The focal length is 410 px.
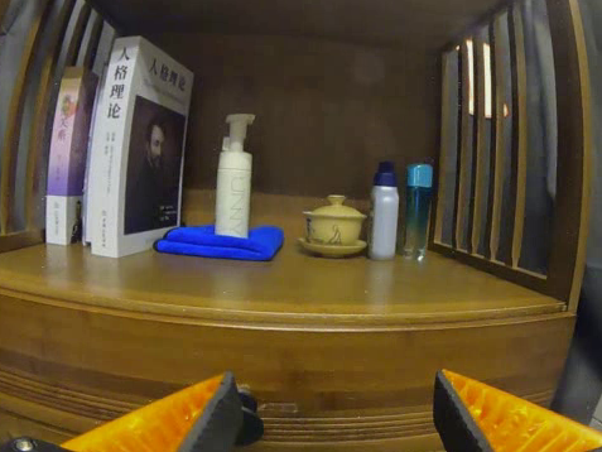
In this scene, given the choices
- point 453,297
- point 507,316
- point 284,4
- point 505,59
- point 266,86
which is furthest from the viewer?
point 266,86

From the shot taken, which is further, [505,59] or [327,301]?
[505,59]

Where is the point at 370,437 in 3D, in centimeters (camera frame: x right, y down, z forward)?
(4.9, 18.6, 27.4)

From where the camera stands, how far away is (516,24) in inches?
14.24

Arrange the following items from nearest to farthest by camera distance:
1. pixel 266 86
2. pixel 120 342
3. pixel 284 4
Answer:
1. pixel 120 342
2. pixel 284 4
3. pixel 266 86

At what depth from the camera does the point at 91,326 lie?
0.842 ft

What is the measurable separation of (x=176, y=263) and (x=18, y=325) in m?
0.189

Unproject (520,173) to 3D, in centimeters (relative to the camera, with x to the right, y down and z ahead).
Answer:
(22.5, -6.0, 38.0)

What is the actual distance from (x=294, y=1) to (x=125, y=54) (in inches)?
9.25

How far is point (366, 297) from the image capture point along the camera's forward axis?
0.334 m

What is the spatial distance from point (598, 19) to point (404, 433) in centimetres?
139.7

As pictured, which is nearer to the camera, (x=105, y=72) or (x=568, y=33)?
(x=568, y=33)

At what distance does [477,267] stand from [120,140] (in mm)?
435

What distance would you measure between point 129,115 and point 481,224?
0.435 meters

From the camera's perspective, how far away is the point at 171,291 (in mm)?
315

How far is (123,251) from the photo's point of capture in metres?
0.413

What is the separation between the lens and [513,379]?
0.927 feet

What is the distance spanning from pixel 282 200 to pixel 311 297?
0.327m

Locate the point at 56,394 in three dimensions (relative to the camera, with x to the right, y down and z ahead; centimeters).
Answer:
(-19.5, 15.4, 25.7)

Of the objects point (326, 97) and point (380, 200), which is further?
point (326, 97)

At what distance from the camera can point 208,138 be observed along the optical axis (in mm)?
615

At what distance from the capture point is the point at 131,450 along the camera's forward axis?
9.2 centimetres

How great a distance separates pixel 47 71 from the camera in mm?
385
